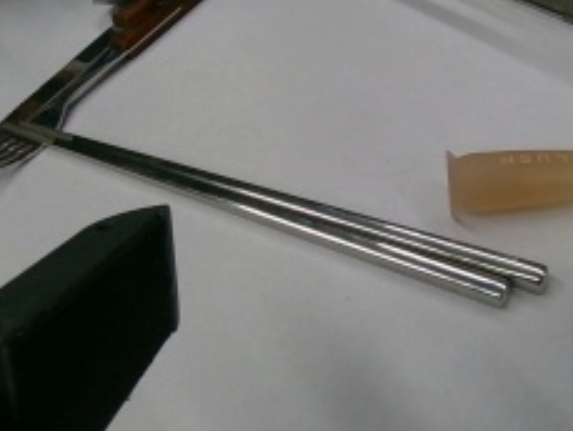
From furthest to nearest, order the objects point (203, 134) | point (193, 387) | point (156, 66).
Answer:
point (156, 66)
point (203, 134)
point (193, 387)

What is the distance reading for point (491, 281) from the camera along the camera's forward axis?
147mm

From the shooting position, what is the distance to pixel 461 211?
0.549ft

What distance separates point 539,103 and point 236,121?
121mm

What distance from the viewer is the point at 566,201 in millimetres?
154

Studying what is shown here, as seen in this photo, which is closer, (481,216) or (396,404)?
(396,404)

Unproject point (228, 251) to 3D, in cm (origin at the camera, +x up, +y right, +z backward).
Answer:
(-1.2, -1.8, -18.8)

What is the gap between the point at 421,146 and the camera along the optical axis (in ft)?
0.625

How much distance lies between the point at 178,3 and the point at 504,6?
0.562 feet

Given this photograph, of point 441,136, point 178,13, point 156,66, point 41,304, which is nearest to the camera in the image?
point 41,304

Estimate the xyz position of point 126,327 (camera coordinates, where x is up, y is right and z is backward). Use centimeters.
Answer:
(-1.5, -2.1, -8.0)

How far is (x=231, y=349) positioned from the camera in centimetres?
16.4

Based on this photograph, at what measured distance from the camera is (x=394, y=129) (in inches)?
7.88

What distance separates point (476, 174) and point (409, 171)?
0.031m

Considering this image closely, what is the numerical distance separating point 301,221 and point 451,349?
0.218 ft

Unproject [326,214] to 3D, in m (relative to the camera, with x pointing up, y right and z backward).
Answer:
(0.001, 0.014, -0.182)

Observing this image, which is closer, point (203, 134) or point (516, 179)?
point (516, 179)

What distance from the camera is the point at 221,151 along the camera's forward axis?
22.1cm

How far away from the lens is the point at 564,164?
0.496ft

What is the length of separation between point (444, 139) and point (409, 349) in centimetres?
8.1

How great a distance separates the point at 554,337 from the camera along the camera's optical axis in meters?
0.134

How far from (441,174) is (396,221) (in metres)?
0.024
